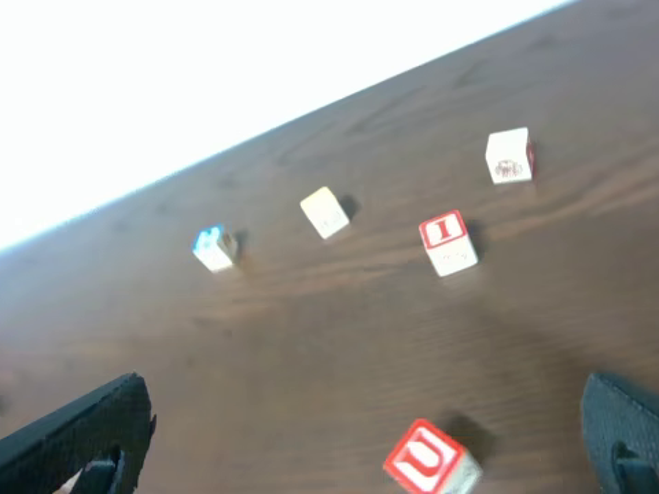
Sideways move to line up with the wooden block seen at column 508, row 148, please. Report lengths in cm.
Estimate: 11.3 centimeters right.
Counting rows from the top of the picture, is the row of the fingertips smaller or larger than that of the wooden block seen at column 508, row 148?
The row number is larger for the fingertips.
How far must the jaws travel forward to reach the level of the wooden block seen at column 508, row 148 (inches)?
The wooden block seen at column 508, row 148: 10.7 inches.
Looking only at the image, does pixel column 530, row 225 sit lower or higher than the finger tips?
Pixel column 530, row 225 is higher in the image.
